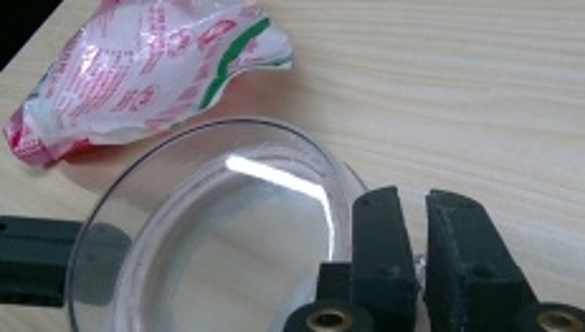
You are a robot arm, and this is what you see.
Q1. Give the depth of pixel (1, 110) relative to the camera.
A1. The distance between the lens and pixel (1, 110) is 0.468 meters.

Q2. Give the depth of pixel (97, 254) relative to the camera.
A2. The distance between the lens and pixel (97, 254) is 0.151 meters.

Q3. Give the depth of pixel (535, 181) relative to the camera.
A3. The distance between the lens and pixel (535, 181) is 0.217 meters.

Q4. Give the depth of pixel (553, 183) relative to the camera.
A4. The distance between the lens and pixel (553, 183) is 0.213 meters.

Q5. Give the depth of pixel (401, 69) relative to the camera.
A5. The distance between the lens and pixel (401, 69) is 0.288 meters.

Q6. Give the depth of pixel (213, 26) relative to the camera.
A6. The distance between the lens and pixel (213, 26) is 0.319 meters.

